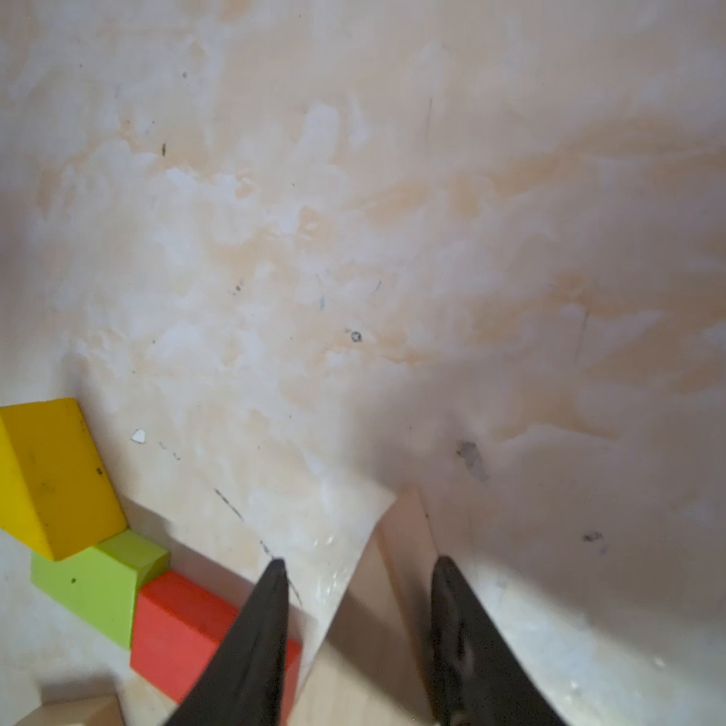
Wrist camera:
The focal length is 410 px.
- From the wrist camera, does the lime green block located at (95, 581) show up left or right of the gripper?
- Left
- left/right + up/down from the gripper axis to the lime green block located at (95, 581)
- Left by 10cm; down by 5cm
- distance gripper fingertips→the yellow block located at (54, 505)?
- Roughly 12cm
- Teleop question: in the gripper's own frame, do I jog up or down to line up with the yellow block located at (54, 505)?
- Down
